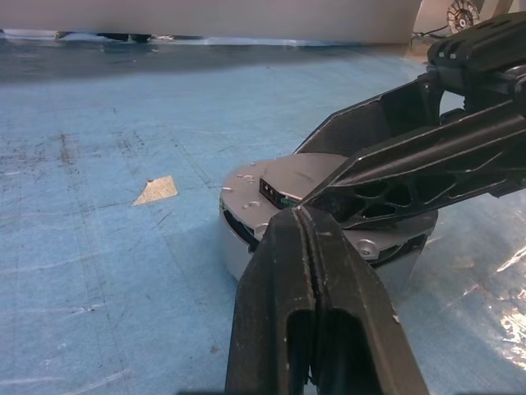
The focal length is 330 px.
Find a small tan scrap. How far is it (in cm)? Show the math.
Location: (157, 188)
Endpoints: (140, 194), (175, 184)
Apparent size = sqrt((175 - 140)**2 + (194 - 184)**2) = 36 px
Real size ~ 2.3 cm
Distance = focal length * real size / apparent size = 330 * 2.3 / 36 = 21.1 cm
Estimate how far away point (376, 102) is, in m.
0.154
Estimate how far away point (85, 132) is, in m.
0.278
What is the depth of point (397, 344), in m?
0.057
